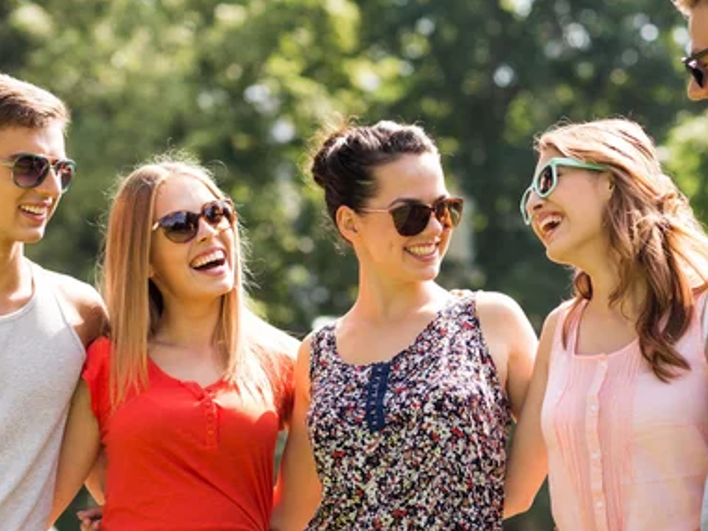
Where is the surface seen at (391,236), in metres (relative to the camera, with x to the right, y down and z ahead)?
(0.12, -0.09, 4.72)

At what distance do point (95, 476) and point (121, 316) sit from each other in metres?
0.53

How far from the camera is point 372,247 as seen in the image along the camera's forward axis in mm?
4765

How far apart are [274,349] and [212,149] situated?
668 inches

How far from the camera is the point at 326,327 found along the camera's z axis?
16.1 ft

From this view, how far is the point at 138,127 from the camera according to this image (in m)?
20.1

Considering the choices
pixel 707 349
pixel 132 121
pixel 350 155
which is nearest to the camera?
pixel 707 349

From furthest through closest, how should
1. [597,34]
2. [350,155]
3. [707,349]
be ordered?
[597,34] → [350,155] → [707,349]

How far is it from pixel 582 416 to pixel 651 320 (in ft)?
1.13

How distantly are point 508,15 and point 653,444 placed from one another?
20.1 meters

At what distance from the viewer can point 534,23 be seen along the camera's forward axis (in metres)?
23.6

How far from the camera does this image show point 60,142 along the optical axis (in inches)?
191

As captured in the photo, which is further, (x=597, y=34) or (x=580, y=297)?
(x=597, y=34)

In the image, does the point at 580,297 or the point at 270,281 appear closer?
the point at 580,297

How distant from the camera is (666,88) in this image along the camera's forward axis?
23.3 metres

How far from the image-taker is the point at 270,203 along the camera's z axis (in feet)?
72.8

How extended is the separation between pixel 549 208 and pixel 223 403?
1202 mm

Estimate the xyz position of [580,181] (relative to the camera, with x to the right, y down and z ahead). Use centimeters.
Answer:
(65, -24, 435)

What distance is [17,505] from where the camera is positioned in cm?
460

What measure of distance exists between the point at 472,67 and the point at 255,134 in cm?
365

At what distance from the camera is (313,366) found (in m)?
4.80

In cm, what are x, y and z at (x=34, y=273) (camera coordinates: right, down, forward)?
(-102, 3, 491)

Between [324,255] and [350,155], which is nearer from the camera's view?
[350,155]
